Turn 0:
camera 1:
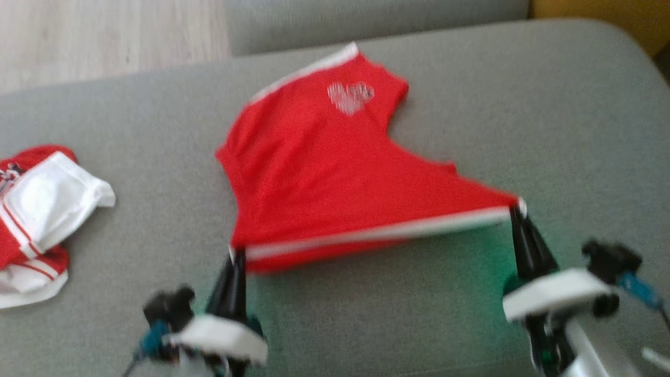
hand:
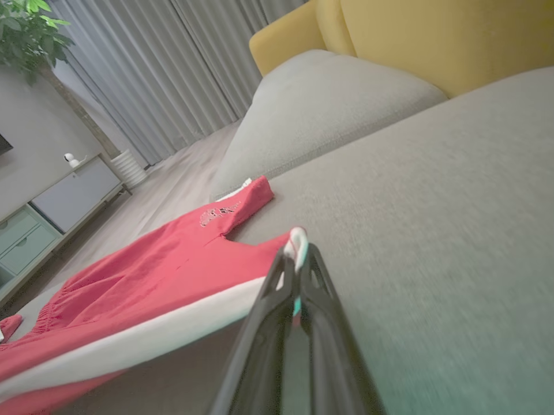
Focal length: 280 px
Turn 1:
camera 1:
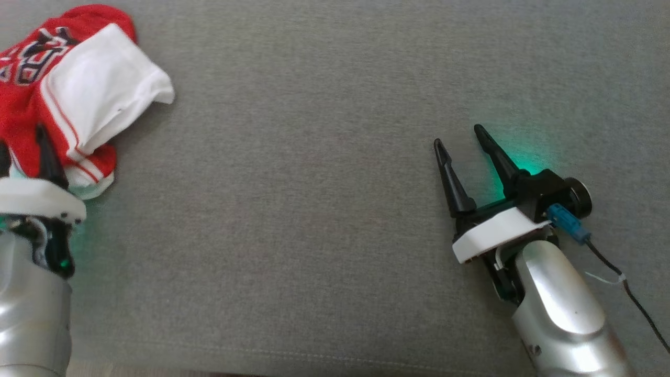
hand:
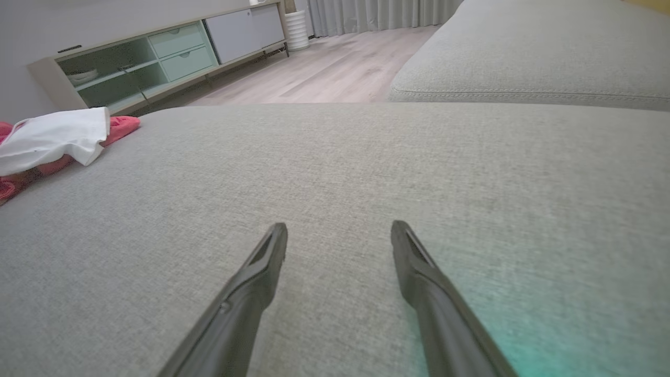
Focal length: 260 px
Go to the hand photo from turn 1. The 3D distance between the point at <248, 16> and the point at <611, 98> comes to 264 centimeters.
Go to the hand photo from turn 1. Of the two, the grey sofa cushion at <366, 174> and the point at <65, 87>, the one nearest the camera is the grey sofa cushion at <366, 174>.
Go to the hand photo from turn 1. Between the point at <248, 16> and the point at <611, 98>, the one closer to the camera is the point at <611, 98>.
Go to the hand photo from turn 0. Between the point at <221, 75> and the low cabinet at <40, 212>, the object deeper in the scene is the point at <221, 75>.
